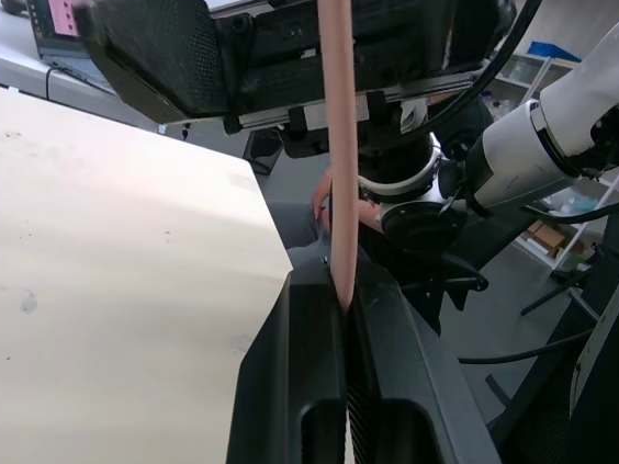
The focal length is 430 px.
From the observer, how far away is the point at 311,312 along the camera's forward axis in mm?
68

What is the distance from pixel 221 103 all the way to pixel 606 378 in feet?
0.941

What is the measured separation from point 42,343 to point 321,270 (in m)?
0.221

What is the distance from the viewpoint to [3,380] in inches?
8.07

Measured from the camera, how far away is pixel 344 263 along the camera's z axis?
0.072m

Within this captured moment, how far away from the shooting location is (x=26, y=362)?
0.716ft

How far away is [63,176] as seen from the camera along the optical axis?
1.315 ft

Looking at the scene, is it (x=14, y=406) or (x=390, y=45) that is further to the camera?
(x=14, y=406)

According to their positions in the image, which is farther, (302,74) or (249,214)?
(249,214)

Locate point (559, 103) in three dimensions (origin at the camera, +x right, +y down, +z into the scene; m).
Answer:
(0.157, -0.081, 0.274)

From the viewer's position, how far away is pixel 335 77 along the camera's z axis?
0.062 meters

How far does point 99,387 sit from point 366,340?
0.208m

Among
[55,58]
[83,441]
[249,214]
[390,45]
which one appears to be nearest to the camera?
[390,45]

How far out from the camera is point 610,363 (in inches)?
10.62

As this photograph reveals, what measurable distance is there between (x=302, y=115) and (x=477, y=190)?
238mm

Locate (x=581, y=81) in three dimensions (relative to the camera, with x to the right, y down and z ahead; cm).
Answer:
(16.3, -9.0, 26.1)

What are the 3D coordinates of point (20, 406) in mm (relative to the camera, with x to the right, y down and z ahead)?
(-134, 81, 197)

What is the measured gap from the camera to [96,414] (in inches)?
8.25

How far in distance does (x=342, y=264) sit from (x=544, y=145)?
26.8 centimetres

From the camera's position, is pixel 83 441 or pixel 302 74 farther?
pixel 83 441

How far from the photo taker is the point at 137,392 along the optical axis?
0.755 ft

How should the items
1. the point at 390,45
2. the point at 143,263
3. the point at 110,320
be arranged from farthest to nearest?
the point at 143,263 → the point at 110,320 → the point at 390,45

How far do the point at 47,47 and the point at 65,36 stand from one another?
1.83 inches
